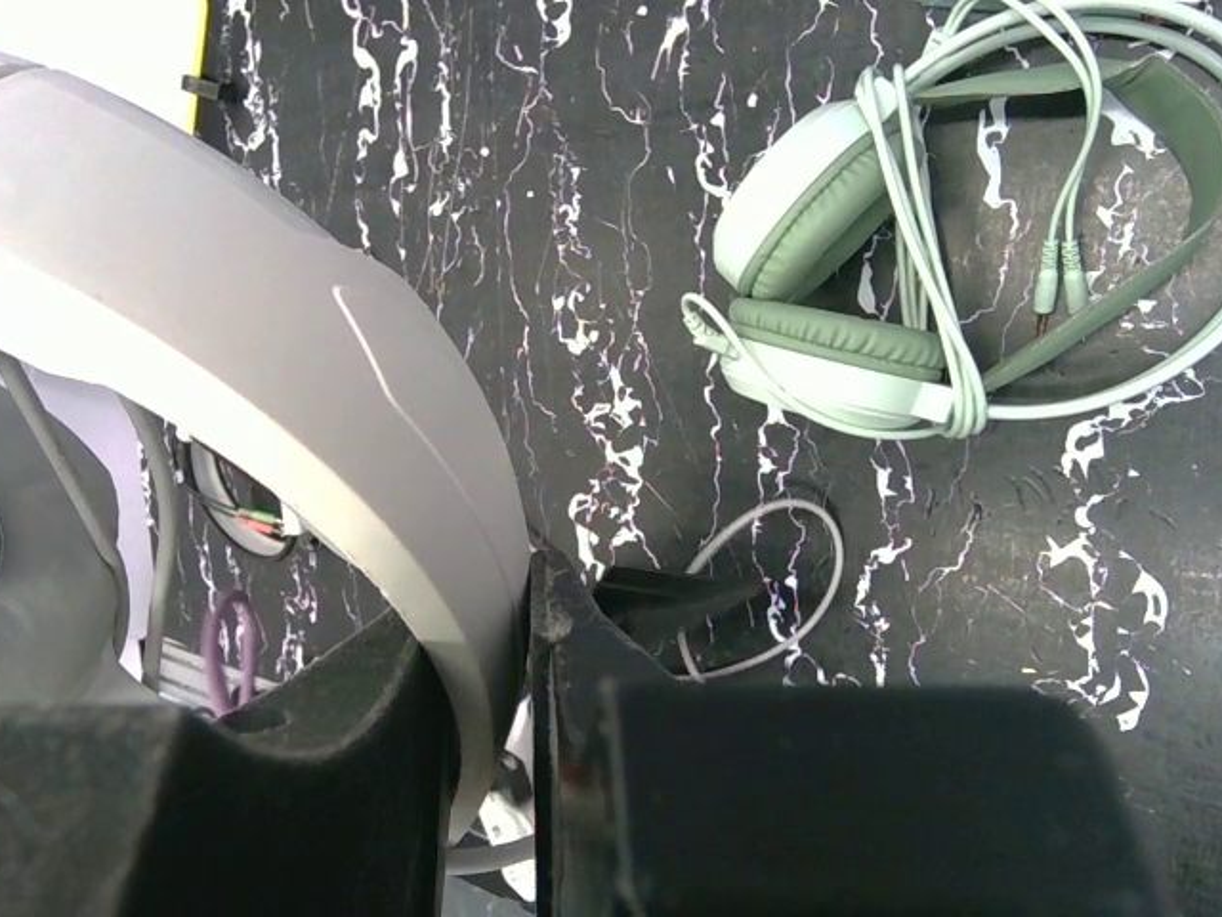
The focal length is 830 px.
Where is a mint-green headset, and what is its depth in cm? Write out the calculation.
Position in the image: (884, 381)
Edge pixels: (890, 79), (1130, 398)
Span in the image = sqrt((1130 - 890)**2 + (398 - 79)**2) = 399 px
Actual span ~ 17.3 cm
Depth = focal length * actual span / span in the image = 830 * 17.3 / 399 = 36.0 cm
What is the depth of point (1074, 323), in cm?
33.8
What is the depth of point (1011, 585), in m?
0.41
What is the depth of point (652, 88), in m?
0.48
